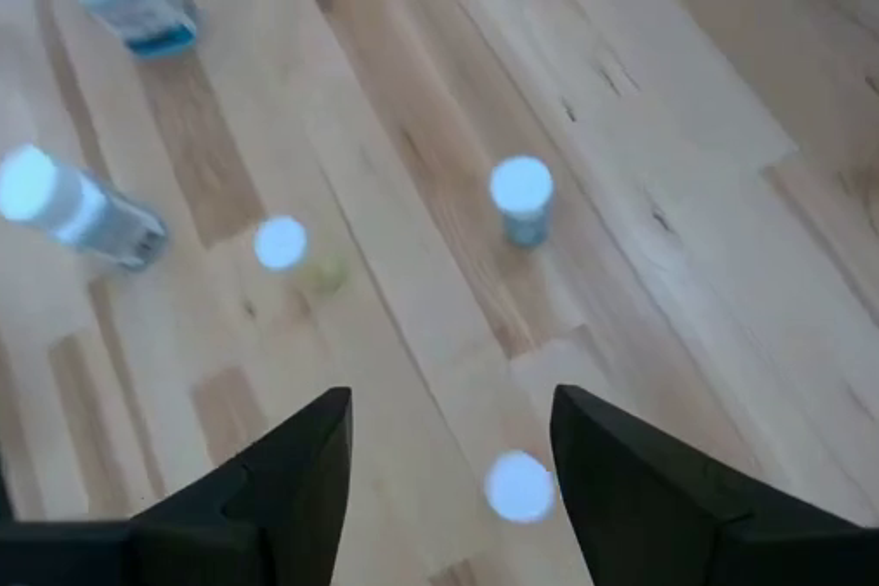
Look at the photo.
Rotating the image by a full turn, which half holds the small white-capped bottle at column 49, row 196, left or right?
left
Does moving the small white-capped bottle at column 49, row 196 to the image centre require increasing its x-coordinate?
yes
